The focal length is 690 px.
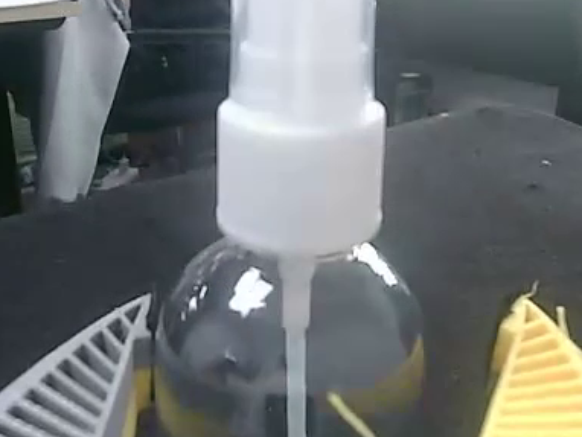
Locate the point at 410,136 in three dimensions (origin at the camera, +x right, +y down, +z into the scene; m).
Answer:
(0.082, -0.057, 0.483)

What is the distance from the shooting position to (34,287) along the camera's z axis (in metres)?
0.285

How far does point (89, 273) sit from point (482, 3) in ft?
6.422

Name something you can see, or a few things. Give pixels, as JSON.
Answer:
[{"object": "clear bottle", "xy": [223, 355]}]

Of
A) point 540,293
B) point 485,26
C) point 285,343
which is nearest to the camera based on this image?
point 285,343

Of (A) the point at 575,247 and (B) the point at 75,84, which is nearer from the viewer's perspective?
(A) the point at 575,247

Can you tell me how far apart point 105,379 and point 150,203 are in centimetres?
27.3

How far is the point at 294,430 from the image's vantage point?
3.98 inches

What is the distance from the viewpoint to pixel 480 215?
36.8 centimetres

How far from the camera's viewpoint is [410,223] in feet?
1.170

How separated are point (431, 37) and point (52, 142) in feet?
3.962

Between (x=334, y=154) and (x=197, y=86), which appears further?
(x=197, y=86)

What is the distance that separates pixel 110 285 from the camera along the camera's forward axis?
0.290 meters

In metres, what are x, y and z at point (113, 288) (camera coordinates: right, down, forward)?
(-0.075, 0.030, 0.288)

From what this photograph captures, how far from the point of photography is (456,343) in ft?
0.866

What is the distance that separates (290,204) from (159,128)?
1525mm

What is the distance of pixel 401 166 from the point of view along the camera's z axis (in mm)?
429

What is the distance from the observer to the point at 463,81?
2168mm
